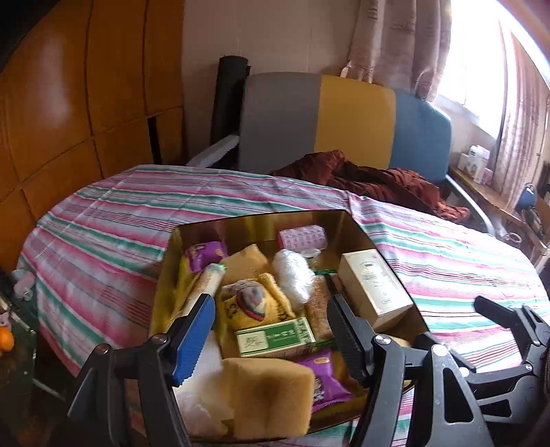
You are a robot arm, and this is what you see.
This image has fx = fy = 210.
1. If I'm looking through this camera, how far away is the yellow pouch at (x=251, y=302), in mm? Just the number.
186
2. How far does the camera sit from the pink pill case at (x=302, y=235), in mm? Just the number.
301
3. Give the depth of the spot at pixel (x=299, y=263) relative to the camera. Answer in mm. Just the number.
244
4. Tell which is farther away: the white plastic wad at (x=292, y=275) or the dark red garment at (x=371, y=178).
dark red garment
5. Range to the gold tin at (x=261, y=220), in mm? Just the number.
315
